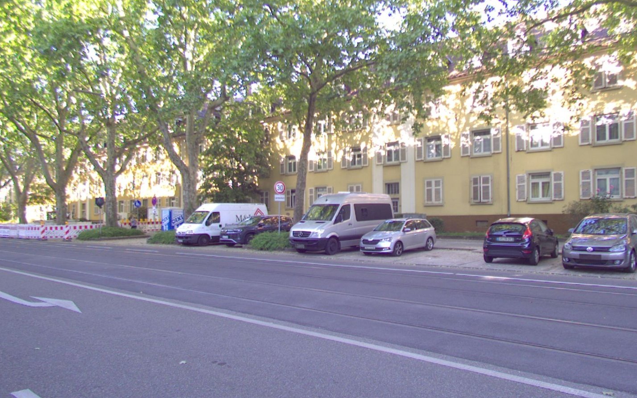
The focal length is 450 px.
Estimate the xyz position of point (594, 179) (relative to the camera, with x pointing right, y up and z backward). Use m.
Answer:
(15.02, 1.04, -23.38)

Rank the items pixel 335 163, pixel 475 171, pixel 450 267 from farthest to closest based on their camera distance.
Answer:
pixel 335 163
pixel 475 171
pixel 450 267

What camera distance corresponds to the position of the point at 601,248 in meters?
11.6

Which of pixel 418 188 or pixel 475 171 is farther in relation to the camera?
pixel 418 188

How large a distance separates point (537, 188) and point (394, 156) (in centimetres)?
1023

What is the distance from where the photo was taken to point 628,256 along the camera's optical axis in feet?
37.0

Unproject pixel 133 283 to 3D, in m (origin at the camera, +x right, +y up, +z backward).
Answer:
(-4.15, -1.85, -10.25)

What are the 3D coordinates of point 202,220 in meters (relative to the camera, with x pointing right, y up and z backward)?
(-6.82, -1.25, -26.75)

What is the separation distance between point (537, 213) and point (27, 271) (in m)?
24.4

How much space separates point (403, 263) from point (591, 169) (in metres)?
14.7

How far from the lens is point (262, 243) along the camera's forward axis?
2116 centimetres

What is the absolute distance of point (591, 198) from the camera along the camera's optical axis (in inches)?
922

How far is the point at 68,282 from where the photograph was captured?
427 inches

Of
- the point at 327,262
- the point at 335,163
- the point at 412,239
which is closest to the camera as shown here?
the point at 327,262

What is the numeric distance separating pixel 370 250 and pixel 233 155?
22.8m

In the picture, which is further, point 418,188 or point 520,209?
point 418,188

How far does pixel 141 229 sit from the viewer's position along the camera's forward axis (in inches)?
1710

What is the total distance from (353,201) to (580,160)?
13844mm

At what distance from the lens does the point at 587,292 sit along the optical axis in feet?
26.2

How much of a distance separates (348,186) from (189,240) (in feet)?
46.7

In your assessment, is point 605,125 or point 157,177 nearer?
point 605,125

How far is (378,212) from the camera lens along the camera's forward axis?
2098 cm

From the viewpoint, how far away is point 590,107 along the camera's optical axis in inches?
930
